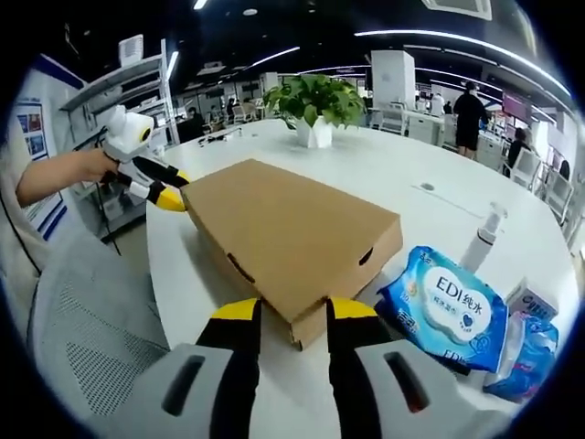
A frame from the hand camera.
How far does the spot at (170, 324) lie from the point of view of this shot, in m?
0.182 m, roughly.
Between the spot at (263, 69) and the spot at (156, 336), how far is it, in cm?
I'd say 710.9 cm.
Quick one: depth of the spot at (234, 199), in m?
I'd say 0.225 m.
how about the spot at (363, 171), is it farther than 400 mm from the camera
yes
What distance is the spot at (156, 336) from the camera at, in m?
Depth: 0.187 m.
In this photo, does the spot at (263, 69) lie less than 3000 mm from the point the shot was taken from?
no
